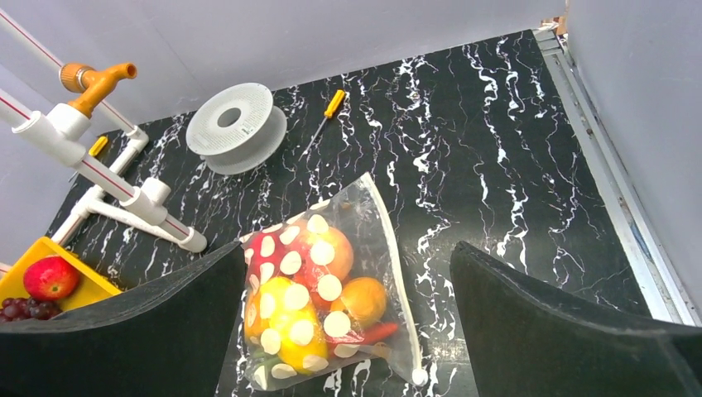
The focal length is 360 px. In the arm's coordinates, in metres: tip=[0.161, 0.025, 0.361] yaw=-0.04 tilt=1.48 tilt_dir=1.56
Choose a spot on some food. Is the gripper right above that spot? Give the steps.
Food: pixel (364, 298)
Where the gripper would land: (439, 375)
Offset right in the picture ≈ -0.066 m
Offset up in the picture ≈ 0.074 m
Picture right, in the arm's axes = (cos(yaw), sin(yaw)) = (cos(-0.04), sin(-0.04)) = (0.999, -0.040)
Picture up, in the arm's axes = (-sin(yaw), cos(yaw)) = (0.040, 0.999)
Move = offset right × picture right + offset up × picture up = -0.066 × (0.999, -0.040) + 0.074 × (0.040, 0.999) = (-0.063, 0.077) m
Target = tip + move = (0.161, 0.025) + (-0.063, 0.077) = (0.098, 0.102) m
Distance to move = √((-0.063)² + 0.077²) = 0.099 m
Lined up (within 0.02 m)? 0.099 ≥ 0.02, so no
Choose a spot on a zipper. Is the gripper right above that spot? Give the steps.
Zipper: pixel (399, 281)
Where the gripper would land: (439, 375)
Offset right in the picture ≈ -0.026 m
Offset up in the picture ≈ 0.095 m
Picture right, in the arm's axes = (cos(yaw), sin(yaw)) = (cos(-0.04), sin(-0.04)) = (0.999, -0.040)
Picture up, in the arm's axes = (-sin(yaw), cos(yaw)) = (0.040, 0.999)
Move = offset right × picture right + offset up × picture up = -0.026 × (0.999, -0.040) + 0.095 × (0.040, 0.999) = (-0.022, 0.096) m
Target = tip + move = (0.161, 0.025) + (-0.022, 0.096) = (0.139, 0.121) m
Distance to move = √((-0.022)² + 0.096²) = 0.098 m
Lined up (within 0.02 m)? 0.098 ≥ 0.02, so no
